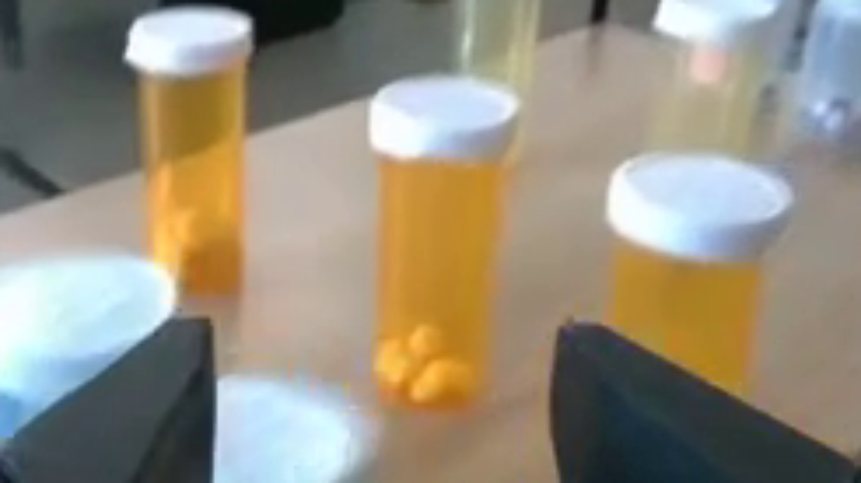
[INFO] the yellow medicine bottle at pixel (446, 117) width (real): 2 cm.
